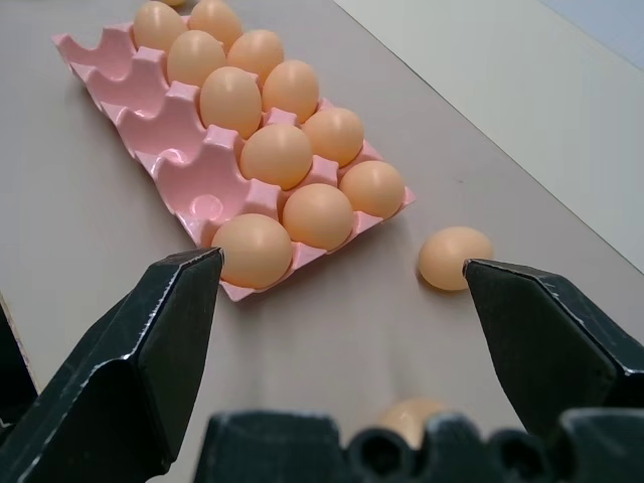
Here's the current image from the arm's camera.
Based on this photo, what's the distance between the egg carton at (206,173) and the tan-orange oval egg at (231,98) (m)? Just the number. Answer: 0.050
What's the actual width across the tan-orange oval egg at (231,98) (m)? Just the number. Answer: 0.037
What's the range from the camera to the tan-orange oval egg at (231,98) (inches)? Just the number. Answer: 9.5
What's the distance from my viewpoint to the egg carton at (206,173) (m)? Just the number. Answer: 0.231
